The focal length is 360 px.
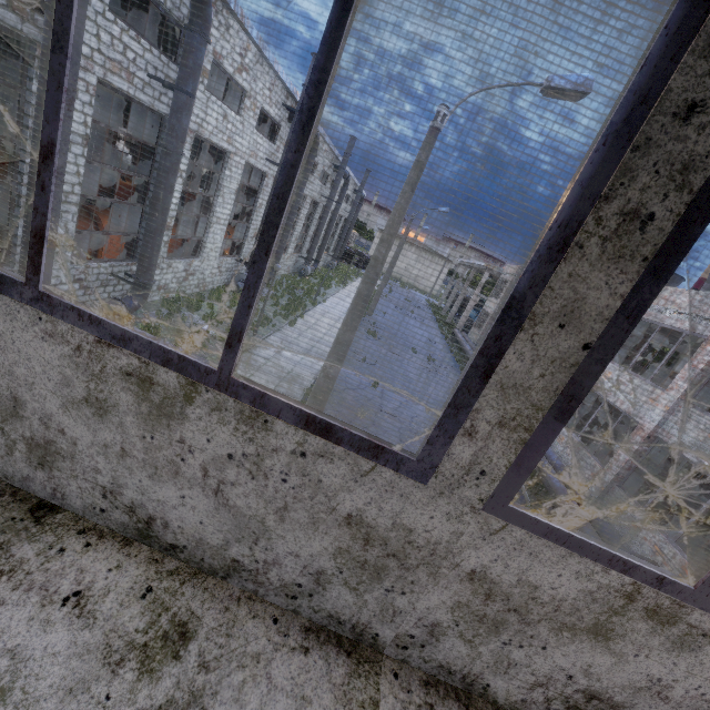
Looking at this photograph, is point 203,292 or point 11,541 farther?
point 203,292

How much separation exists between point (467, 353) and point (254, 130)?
20.7 metres

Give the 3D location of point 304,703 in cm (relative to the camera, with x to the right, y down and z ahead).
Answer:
(-17, 119, 121)

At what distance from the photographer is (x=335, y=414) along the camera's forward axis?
12930 mm

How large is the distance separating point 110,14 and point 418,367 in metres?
19.5

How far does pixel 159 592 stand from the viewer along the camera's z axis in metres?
1.33

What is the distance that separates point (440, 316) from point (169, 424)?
48.1m

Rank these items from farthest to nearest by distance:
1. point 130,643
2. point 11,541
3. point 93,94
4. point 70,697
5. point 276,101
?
point 276,101 → point 93,94 → point 11,541 → point 130,643 → point 70,697

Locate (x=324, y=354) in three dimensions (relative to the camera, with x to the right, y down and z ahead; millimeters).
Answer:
(-1546, -28, 17984)

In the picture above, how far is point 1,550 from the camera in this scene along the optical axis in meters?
1.25

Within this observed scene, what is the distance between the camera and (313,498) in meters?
1.29

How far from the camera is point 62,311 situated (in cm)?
121

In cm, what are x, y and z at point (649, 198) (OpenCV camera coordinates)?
(74, -40, 90)

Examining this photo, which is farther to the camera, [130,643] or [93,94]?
[93,94]

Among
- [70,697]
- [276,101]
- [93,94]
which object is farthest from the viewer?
[276,101]

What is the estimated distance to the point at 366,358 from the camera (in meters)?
20.1

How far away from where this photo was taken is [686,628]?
4.06ft

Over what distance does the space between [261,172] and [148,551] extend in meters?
23.3

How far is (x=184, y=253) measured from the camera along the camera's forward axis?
68.0 ft

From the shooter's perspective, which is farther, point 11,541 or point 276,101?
point 276,101

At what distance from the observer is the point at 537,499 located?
13156 millimetres

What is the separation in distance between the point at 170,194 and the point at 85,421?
503 inches

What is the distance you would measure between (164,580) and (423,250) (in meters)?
75.3
